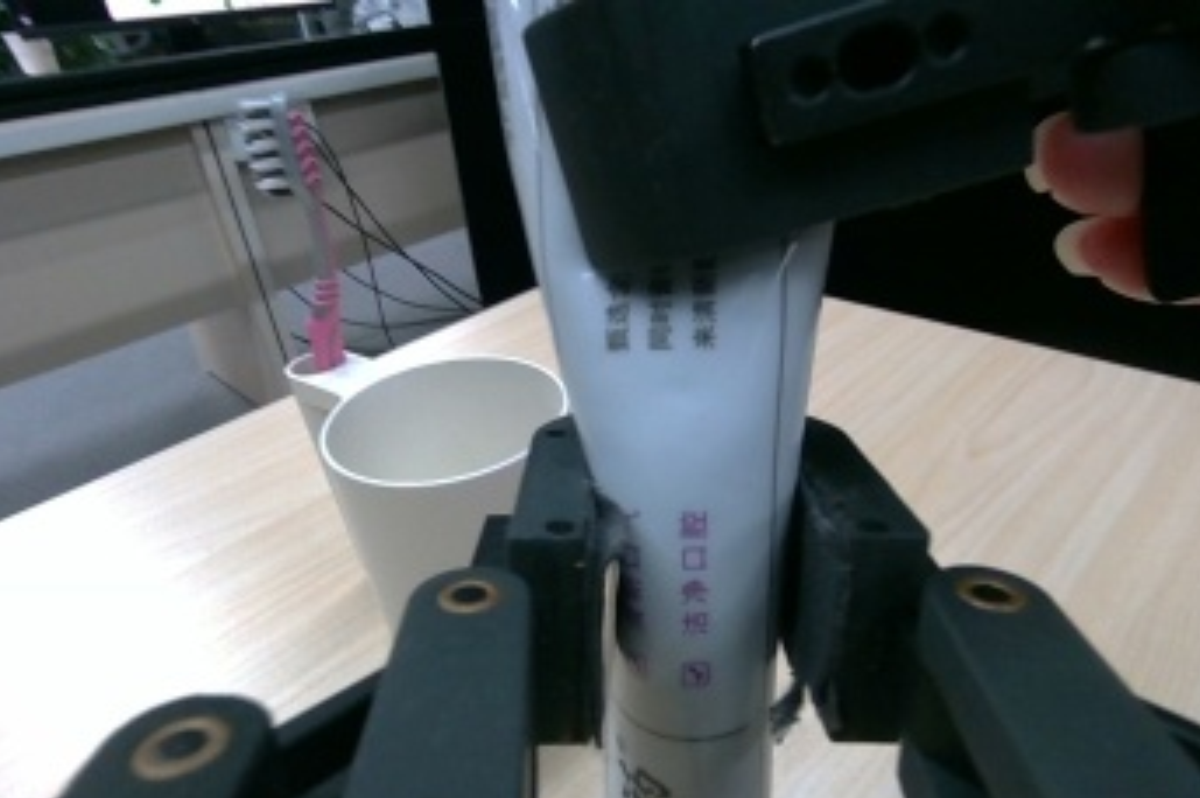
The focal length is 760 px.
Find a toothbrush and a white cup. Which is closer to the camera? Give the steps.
Toothbrush: at (285, 166), depth ≈ 23.0 cm
White cup: at (425, 435), depth ≈ 26.7 cm
Depths: 23.0 < 26.7
Answer: toothbrush
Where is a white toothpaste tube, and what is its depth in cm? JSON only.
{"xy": [680, 337], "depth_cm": 7.3}
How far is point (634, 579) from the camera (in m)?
0.086
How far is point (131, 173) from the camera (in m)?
1.265
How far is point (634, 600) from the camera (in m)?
0.087
